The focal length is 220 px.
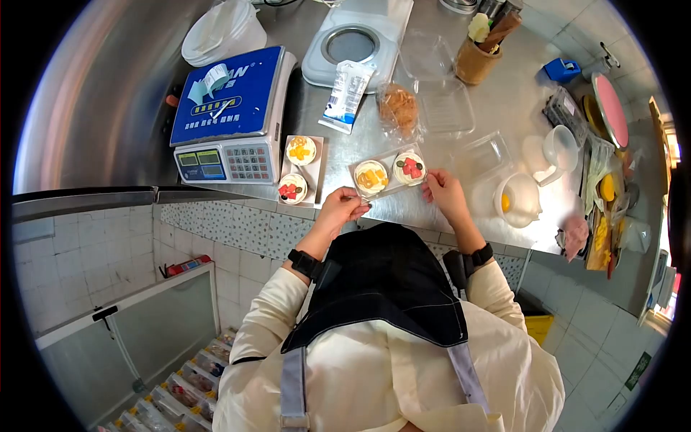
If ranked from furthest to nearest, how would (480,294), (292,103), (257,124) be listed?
(292,103) > (257,124) > (480,294)

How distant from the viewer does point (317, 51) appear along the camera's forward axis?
16.45 inches

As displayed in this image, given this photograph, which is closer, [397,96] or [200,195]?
[397,96]

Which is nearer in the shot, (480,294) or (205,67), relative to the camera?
(480,294)

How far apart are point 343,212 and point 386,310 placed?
9.50 inches

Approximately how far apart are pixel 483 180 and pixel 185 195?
854mm

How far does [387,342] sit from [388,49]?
0.56 metres

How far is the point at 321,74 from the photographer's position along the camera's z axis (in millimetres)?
421

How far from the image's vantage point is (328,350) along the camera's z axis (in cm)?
18.6

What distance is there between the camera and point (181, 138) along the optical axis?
40.8 centimetres

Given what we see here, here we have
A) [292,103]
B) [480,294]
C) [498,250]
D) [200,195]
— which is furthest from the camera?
[498,250]

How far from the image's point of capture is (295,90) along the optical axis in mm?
489

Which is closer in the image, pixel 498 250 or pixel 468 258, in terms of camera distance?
pixel 468 258

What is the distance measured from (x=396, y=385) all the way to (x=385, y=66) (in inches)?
22.06

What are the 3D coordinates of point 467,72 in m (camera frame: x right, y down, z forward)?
(0.277, -0.340, 0.381)

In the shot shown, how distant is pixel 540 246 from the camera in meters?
0.45

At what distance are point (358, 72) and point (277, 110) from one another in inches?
7.52

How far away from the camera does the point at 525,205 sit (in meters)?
0.40

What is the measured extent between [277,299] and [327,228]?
15.6 centimetres

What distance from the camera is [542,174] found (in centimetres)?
42.7

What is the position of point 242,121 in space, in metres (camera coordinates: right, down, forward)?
(-0.219, -0.197, 0.384)

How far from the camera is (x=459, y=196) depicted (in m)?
0.37

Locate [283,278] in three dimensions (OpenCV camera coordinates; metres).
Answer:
(-0.114, 0.104, 0.361)
